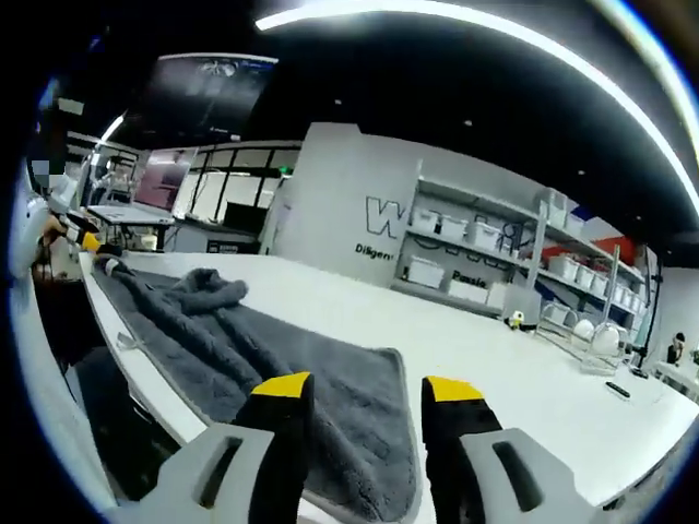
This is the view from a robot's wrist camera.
What's the distance to pixel (514, 381) from the camera position in inches? The photo places pixel (514, 381) at a depth of 14.8 inches.
So how far away from us is pixel (455, 296) in this picture in inches? The estimated depth of pixel (455, 296) from the camera is 95.6 inches.
Tell me how far into the scene pixel (411, 181) sits, measured from the camera. Report lengths in inches. Looking through the camera, pixel (411, 181) is about 114.9 inches away.
pixel (331, 394) or pixel (465, 290) nearer to camera Between pixel (331, 394) and pixel (465, 290), the one more in the foreground is pixel (331, 394).
Distance of pixel (398, 368) from the lens in inches? The camera sees pixel (398, 368) at a depth of 13.6 inches.
